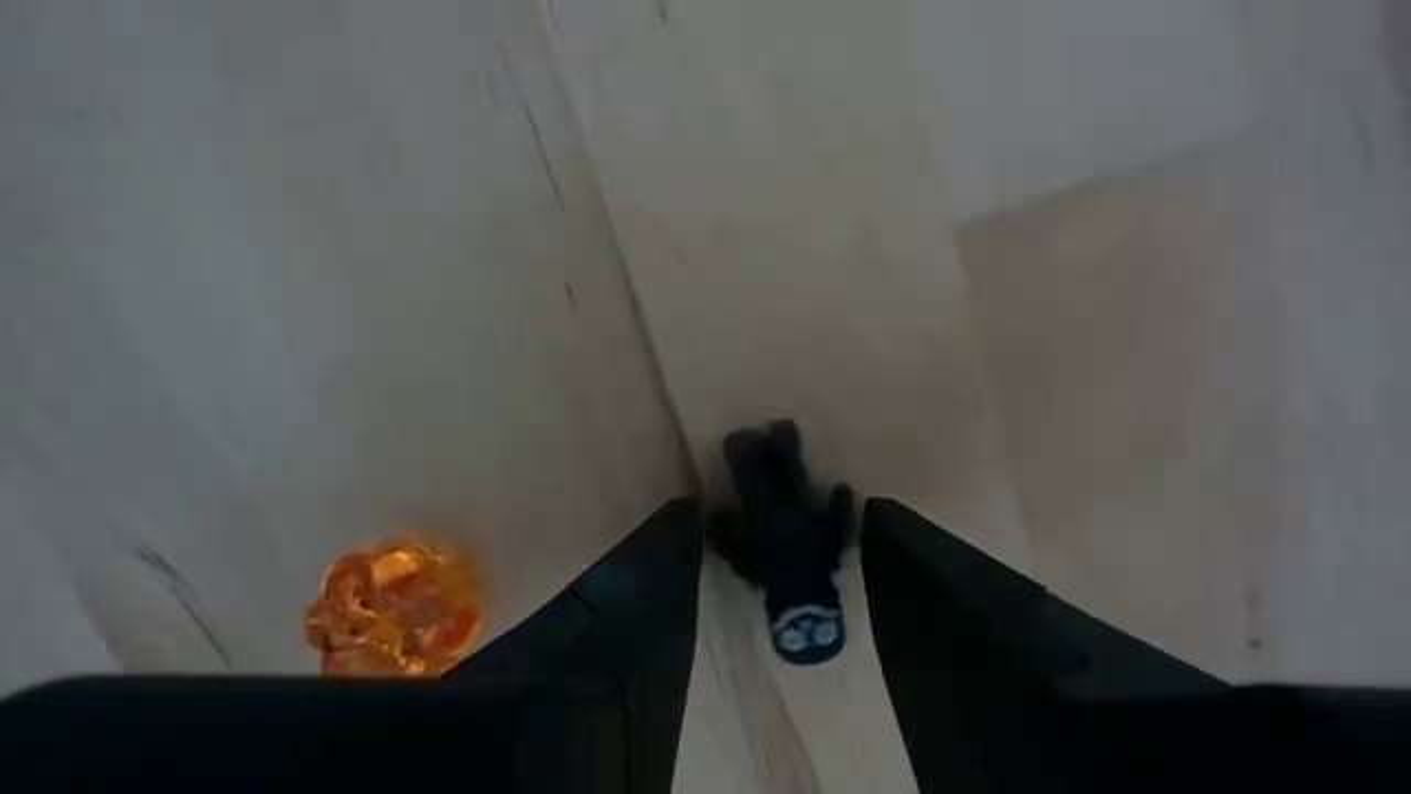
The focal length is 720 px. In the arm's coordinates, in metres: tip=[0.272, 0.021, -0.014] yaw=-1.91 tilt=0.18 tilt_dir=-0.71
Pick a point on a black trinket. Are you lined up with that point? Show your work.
Black trinket: at (785, 541)
Going straight down, the gripper lands at: (781, 520)
Gap right in the image ≈ -0.001 m
Gap up in the image ≈ 0.001 m
Image right, in the arm's axes = (cos(yaw), sin(yaw)) = (cos(-1.91), sin(-1.91)) = (-0.333, -0.943)
Image up, in the arm's axes = (-sin(yaw), cos(yaw)) = (0.943, -0.333)
Move = gap right × image right + gap up × image up = -0.001 × (-0.333, -0.943) + 0.001 × (0.943, -0.333) = (0.001, 0.001) m
New position = tip + move = (0.272, 0.021) + (0.001, 0.001) = (0.273, 0.022) m
Distance to move = √(0.001² + 0.001²) = 0.001 m
Lined up (within 0.02 m)? 0.001 < 0.02, so yes
